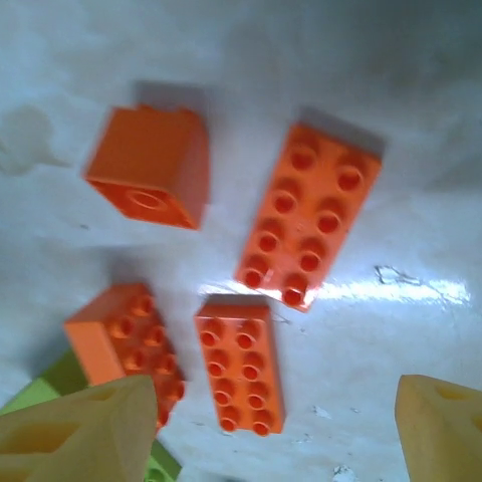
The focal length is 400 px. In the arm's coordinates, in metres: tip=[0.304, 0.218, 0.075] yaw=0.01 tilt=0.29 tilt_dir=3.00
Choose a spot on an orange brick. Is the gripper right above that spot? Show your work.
Orange brick: at (323, 178)
Going straight down, the gripper lands at: (318, 283)
Error right in the picture ≈ 0.000 m
Error up in the picture ≈ 0.039 m
Picture right, in the arm's axes = (cos(yaw), sin(yaw)) = (cos(0.01), sin(0.01)) = (1.000, 0.010)
Picture up, in the arm's axes = (-sin(yaw), cos(yaw)) = (-0.010, 1.000)
Move = error right × picture right + error up × picture up = 0.000 × (1.000, 0.010) + 0.039 × (-0.010, 1.000) = (0.000, 0.039) m
New position = tip + move = (0.304, 0.218) + (0.000, 0.039) = (0.304, 0.257) m
Distance to move = √(0.000² + 0.039²) = 0.039 m
Lined up (within 0.02 m)? 0.039 ≥ 0.02, so no
